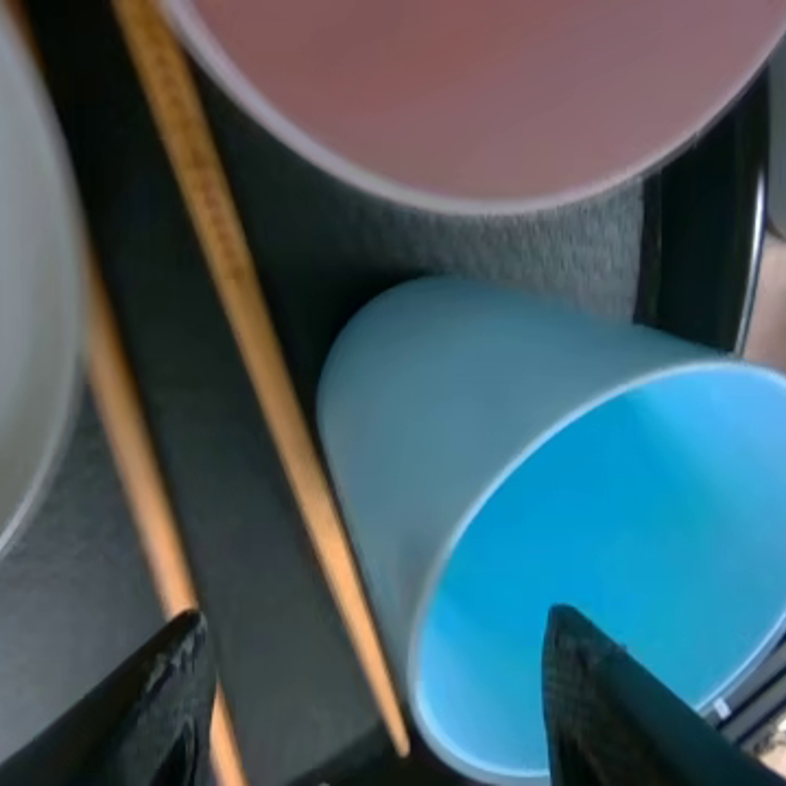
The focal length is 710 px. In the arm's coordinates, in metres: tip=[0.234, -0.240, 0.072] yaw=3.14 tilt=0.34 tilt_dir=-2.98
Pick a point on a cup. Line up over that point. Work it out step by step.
Cup: at (584, 466)
Spot straight below the gripper: (376, 645)
Error right in the image ≈ 0.061 m
Error up in the image ≈ -0.005 m (as if seen from straight overhead; perspective puts the point's pixel above the landing spot)
Image right, in the arm's axes = (cos(yaw), sin(yaw)) = (cos(3.14), sin(3.14)) = (-1.000, 0.002)
Image up, in the arm's axes = (-sin(yaw), cos(yaw)) = (-0.002, -1.000)
Move = error right · image right + error up · image up = 0.061 · (-1.000, 0.002) + (-0.005) · (-0.002, -1.000) = (-0.061, 0.005) m
Target = tip + move = (0.234, -0.240) + (-0.061, 0.005) = (0.173, -0.235) m
Distance to move = √((-0.061)² + 0.005²) = 0.061 m
Lined up to begin with (within 0.02 m)? 0.061 ≥ 0.02, so no
